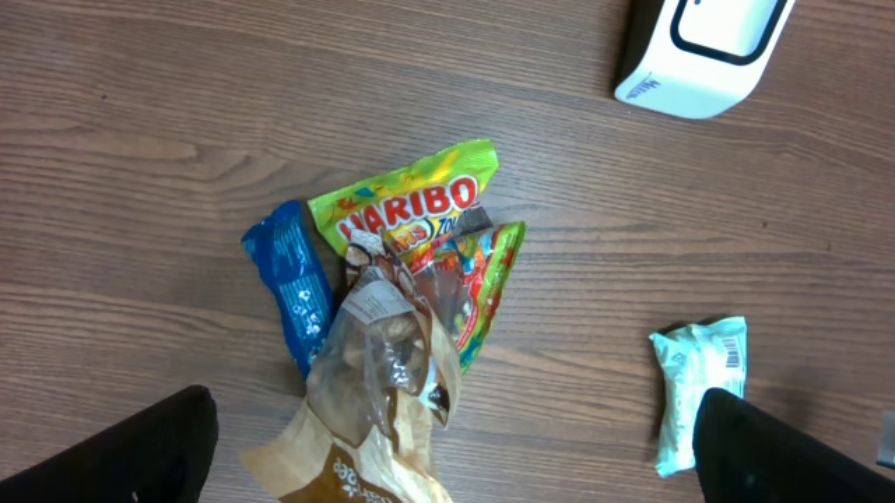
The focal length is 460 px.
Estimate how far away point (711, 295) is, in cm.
39.4
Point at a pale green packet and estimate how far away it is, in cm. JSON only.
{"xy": [701, 350], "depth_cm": 36.0}
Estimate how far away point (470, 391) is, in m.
0.37
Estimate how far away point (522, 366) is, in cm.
37.8
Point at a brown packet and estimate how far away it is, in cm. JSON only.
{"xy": [350, 454], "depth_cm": 27.1}
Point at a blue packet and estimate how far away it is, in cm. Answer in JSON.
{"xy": [277, 245], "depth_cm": 30.2}
